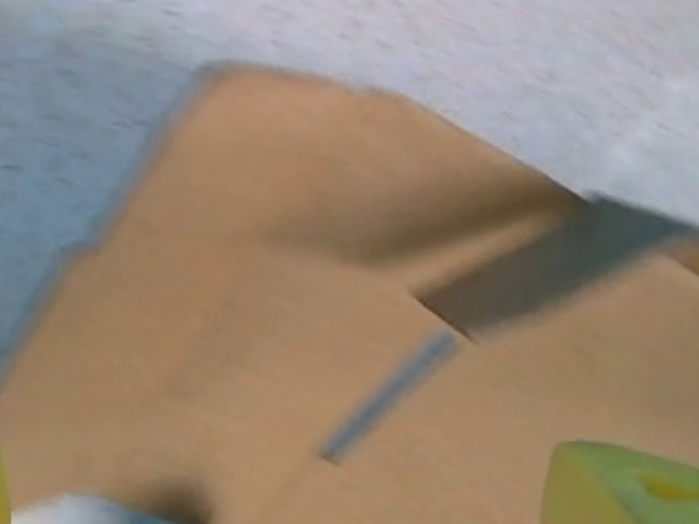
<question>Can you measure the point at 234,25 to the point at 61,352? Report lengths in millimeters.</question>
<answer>Approx. 243 mm</answer>
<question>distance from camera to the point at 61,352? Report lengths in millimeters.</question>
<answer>Approx. 194 mm</answer>
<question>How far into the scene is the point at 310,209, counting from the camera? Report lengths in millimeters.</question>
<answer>Approx. 194 mm</answer>
